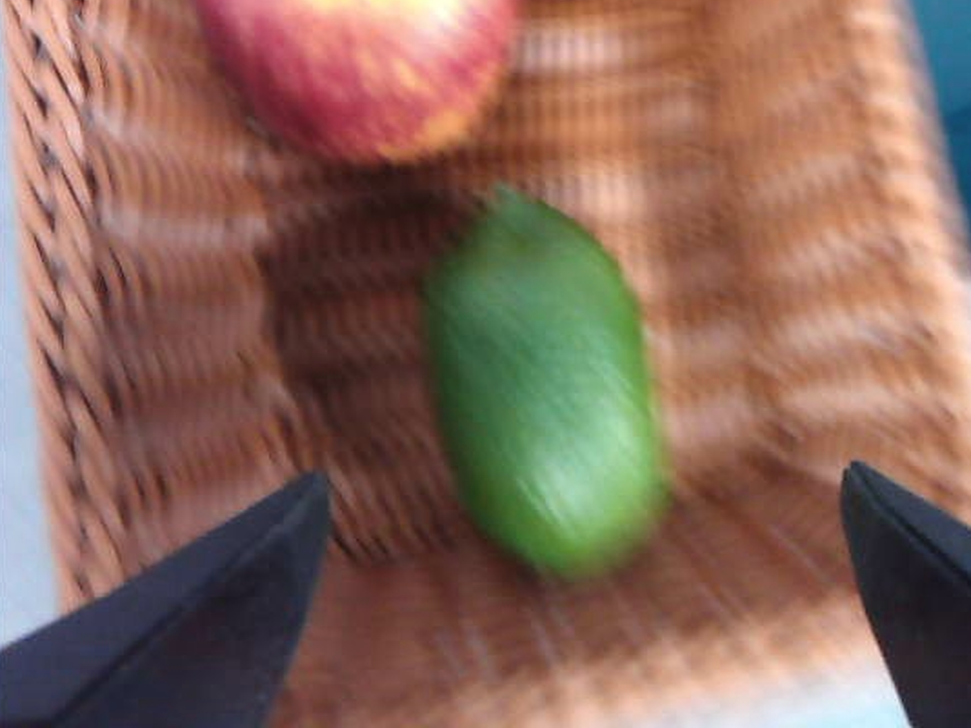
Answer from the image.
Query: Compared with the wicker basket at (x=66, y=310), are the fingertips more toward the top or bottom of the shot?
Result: Bottom.
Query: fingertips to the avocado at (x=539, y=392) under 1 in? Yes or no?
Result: No.
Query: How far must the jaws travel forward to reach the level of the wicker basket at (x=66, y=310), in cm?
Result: 4.3 cm.
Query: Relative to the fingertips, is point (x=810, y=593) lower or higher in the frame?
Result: Lower.
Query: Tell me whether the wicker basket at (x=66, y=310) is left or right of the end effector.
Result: Left.
